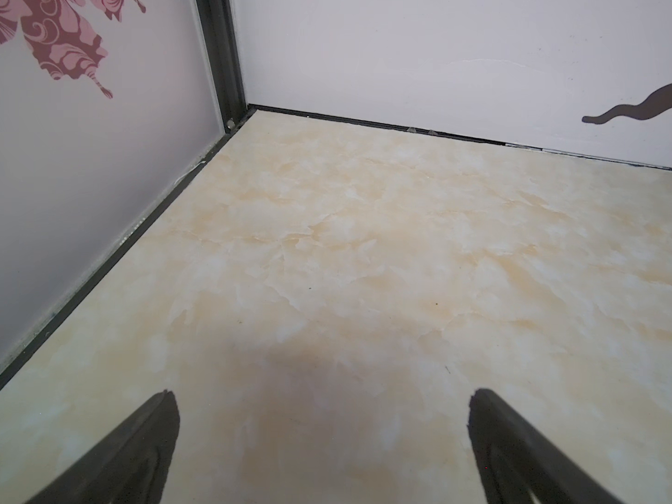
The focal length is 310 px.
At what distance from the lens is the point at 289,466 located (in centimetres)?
16.7

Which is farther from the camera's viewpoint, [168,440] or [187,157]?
[187,157]

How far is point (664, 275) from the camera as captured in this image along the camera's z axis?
26.5 centimetres

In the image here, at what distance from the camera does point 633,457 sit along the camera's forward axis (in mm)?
182

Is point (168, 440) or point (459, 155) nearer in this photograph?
point (168, 440)

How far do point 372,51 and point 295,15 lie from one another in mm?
105

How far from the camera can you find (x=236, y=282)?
0.781 ft

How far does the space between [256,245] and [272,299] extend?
54 mm

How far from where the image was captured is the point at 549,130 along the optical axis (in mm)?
395

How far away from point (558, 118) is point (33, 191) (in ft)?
1.788

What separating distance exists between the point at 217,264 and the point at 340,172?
0.535 feet

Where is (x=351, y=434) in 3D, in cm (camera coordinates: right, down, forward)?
(0.8, 9.4, 17.9)

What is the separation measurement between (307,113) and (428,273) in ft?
0.989

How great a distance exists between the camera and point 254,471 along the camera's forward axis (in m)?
0.165

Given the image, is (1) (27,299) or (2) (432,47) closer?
(1) (27,299)

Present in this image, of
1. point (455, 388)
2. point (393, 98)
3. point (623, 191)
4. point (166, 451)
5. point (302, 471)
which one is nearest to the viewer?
point (166, 451)

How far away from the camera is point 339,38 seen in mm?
375

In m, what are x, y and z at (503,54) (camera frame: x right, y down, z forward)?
(0.191, -0.213, 0.354)

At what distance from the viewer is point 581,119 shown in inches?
15.01

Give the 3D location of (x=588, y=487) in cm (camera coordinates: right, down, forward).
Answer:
(5.0, 4.3, 6.7)

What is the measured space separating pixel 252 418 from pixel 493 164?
0.342 metres

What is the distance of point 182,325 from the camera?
21.3 centimetres

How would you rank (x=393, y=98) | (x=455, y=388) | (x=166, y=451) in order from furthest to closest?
1. (x=393, y=98)
2. (x=455, y=388)
3. (x=166, y=451)
